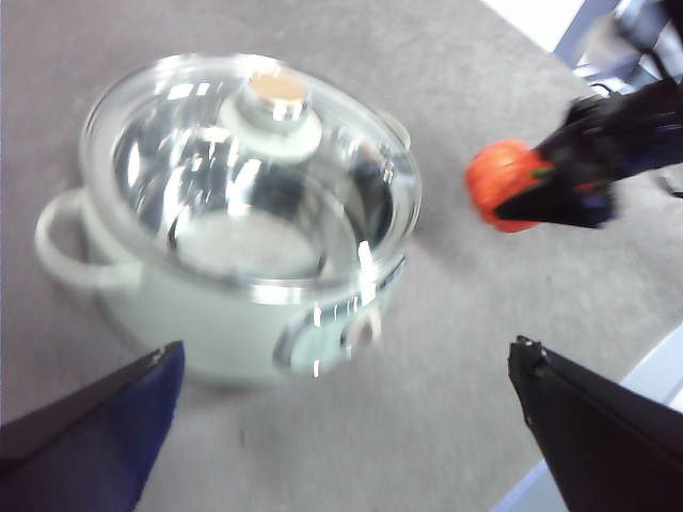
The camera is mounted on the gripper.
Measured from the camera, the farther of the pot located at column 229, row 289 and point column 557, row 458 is the pot located at column 229, row 289.
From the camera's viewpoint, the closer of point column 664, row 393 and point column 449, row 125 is point column 664, row 393.
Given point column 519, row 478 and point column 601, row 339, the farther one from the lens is point column 601, row 339.
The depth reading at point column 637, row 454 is 8.5 cm.
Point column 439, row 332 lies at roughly 48.2 cm from the camera.
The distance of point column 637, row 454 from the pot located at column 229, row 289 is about 23.6 cm.
